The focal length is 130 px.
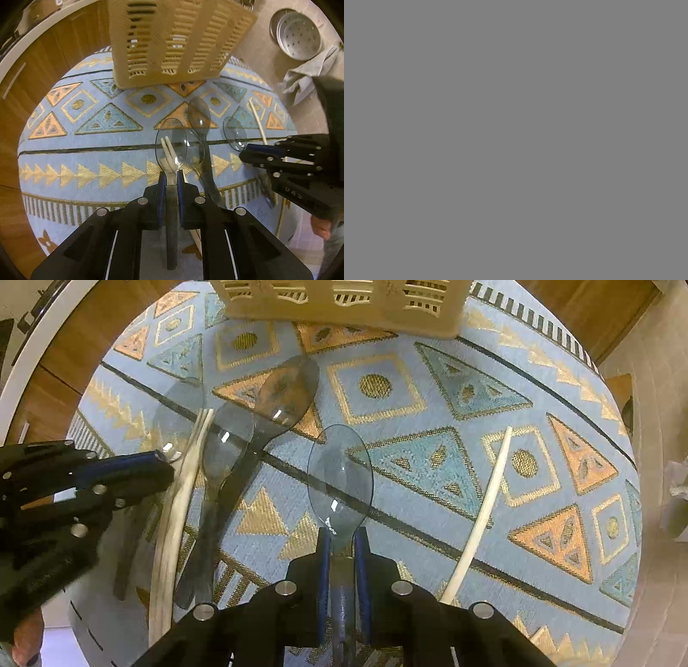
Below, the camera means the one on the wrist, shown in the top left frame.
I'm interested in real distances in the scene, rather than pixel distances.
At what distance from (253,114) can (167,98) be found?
6.39 inches

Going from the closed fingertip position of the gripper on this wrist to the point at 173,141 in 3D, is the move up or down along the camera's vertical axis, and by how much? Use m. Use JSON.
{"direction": "up", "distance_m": 0.036}

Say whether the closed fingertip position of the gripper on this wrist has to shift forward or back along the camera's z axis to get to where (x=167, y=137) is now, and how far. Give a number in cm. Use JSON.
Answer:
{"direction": "forward", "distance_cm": 2.7}

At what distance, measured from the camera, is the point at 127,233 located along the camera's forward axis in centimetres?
5.2

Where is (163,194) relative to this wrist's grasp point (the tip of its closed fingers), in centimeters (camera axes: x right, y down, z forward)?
(-0.6, 0.2, -4.1)

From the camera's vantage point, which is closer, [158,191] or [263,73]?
[158,191]

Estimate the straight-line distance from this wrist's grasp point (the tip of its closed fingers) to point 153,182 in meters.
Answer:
0.022

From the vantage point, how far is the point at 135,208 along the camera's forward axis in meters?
0.072

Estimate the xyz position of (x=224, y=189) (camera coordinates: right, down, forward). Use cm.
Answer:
(6.7, 5.9, 15.0)

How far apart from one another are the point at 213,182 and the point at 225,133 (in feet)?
0.240

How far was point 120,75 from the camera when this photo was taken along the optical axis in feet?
0.474

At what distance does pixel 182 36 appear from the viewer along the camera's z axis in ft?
0.367

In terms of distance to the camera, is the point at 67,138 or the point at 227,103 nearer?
the point at 67,138

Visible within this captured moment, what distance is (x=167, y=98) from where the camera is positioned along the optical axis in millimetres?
176

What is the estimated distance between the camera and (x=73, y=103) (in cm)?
14.4

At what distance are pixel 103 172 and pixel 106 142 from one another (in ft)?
0.112

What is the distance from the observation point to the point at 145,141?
150mm

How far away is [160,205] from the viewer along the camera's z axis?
7.9cm

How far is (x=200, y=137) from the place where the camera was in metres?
0.166

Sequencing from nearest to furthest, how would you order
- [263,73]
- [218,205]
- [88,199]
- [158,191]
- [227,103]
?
[158,191]
[88,199]
[218,205]
[227,103]
[263,73]

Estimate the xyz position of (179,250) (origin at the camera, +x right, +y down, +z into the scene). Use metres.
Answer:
(0.009, 0.123, 0.114)

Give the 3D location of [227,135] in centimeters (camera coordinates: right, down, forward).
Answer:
(7.9, -1.1, 17.8)

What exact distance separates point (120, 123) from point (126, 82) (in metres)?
0.059

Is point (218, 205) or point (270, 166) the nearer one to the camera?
point (270, 166)

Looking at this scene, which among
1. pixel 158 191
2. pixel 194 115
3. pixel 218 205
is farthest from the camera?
pixel 194 115

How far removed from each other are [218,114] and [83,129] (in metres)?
0.188

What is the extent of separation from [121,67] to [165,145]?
0.110 metres
